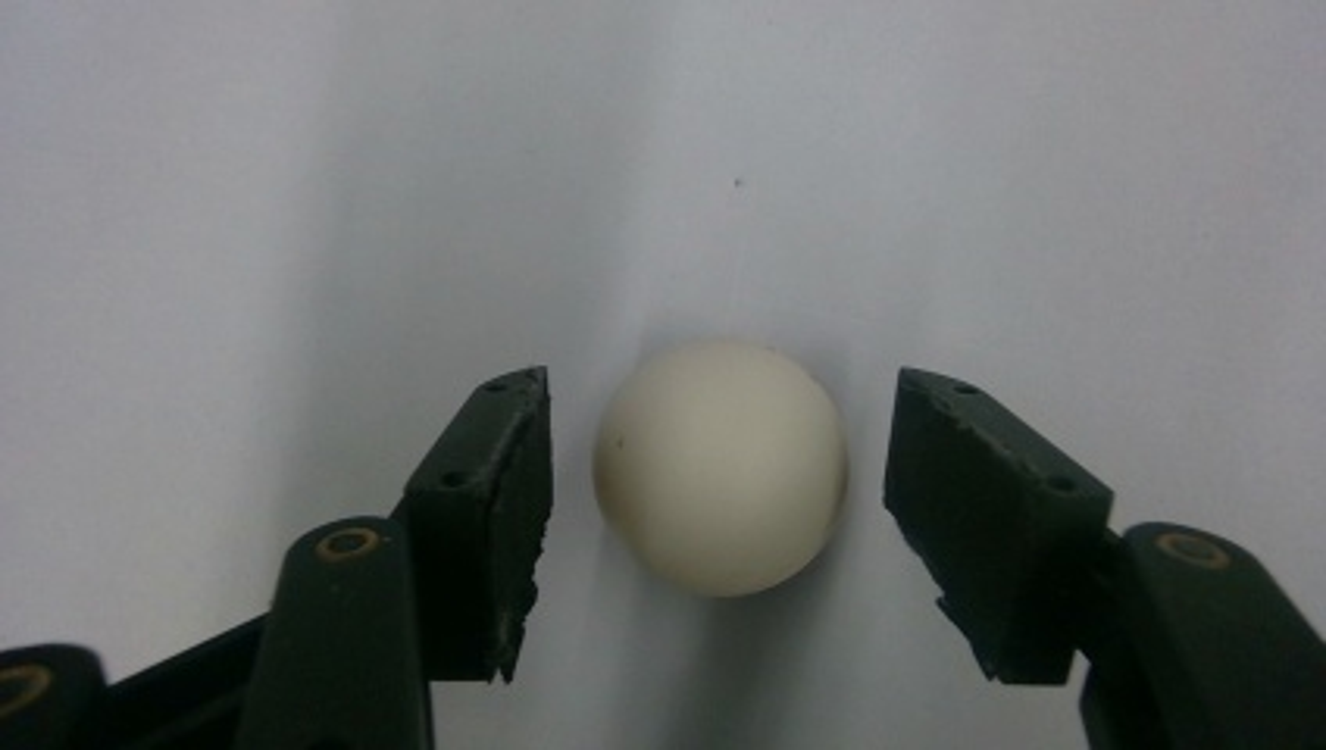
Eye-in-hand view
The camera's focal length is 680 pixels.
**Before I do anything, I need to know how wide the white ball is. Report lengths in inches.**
1.4 inches

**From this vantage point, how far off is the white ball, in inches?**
3.5 inches

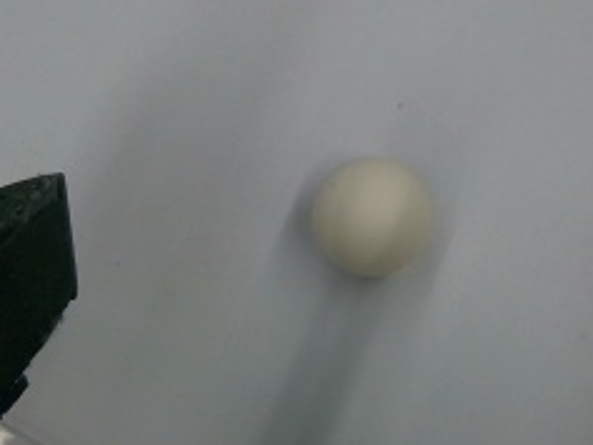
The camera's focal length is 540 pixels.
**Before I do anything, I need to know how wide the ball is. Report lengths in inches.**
1.6 inches

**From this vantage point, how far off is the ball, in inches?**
6.5 inches

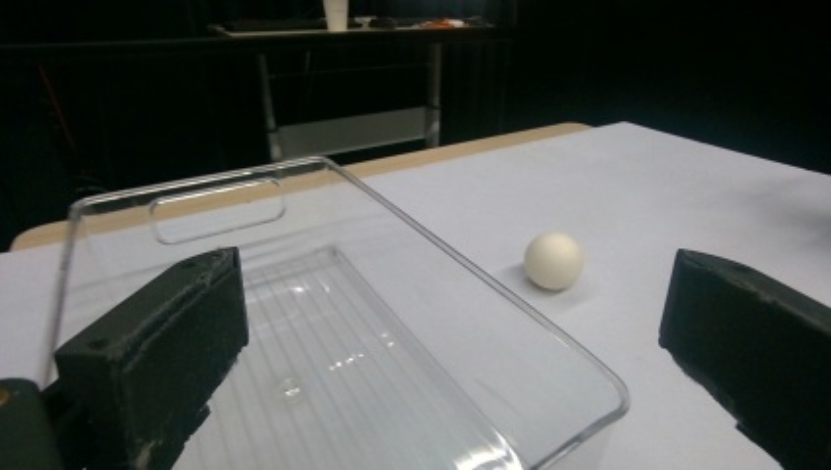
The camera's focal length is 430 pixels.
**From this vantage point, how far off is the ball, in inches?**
11.1 inches

